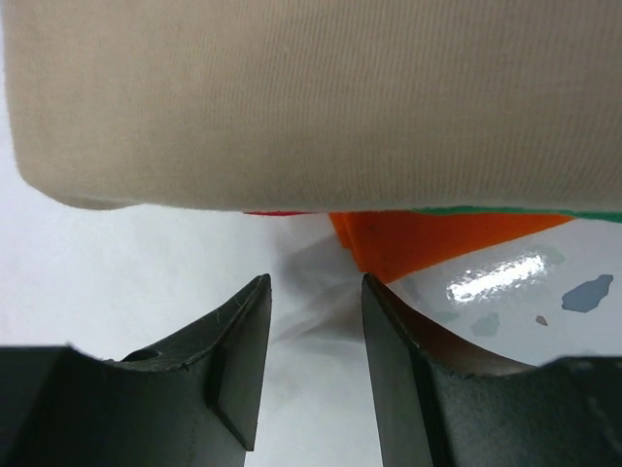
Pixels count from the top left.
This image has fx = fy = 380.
Trimming a strip off just one side edge, which side, right or left, would you crop to cut out the tan tee near (292, 97) but keep the orange-red tee near (437, 238)?
left
Would the left-right distance between the tan tee near (292, 97) and the orange-red tee near (437, 238) start shrinking if the tan tee near (292, 97) rolled toward the left of the picture?
no
If this scene were split into depth-ordered layers for compositing, would the layer for the tan tee near (292, 97) sit below the layer for the orange-red tee near (437, 238)?
no
Would the orange-red tee near (437, 238) need a longer hook than the tan tee near (292, 97) to pull it in to the camera?
yes
